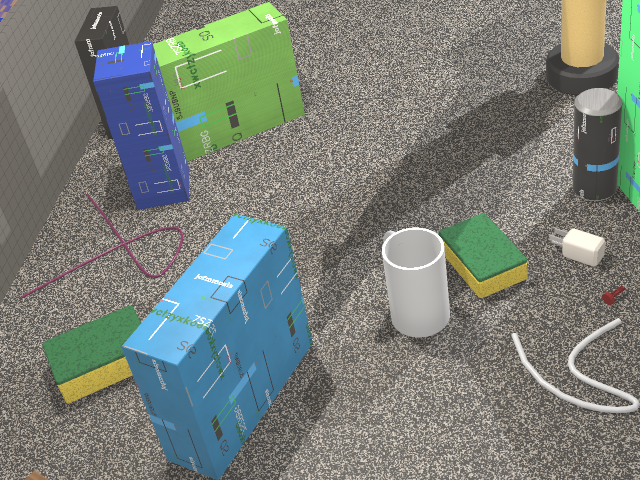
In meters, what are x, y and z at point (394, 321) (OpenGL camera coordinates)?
(0.082, -0.090, -1.117)

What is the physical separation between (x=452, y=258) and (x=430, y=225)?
3.26 inches

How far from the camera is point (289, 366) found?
1086 millimetres

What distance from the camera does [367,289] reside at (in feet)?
3.86

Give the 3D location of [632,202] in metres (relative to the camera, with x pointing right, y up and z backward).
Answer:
(0.376, 0.045, -1.218)

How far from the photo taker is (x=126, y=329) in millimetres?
1130

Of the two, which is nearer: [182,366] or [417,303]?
[182,366]

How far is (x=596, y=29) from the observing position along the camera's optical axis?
1351 millimetres

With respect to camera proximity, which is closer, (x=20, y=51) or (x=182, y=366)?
(x=182, y=366)

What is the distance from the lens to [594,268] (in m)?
1.15

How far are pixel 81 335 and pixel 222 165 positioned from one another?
1.191ft

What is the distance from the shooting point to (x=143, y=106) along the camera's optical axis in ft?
4.09

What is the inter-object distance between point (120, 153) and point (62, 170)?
430mm

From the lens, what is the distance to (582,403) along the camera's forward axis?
39.52 inches

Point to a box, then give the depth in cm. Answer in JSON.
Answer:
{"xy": [221, 344], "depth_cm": 95.0}

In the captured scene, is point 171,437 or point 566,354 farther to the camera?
point 566,354

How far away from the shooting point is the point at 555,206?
4.054ft

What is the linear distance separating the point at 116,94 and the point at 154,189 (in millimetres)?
151
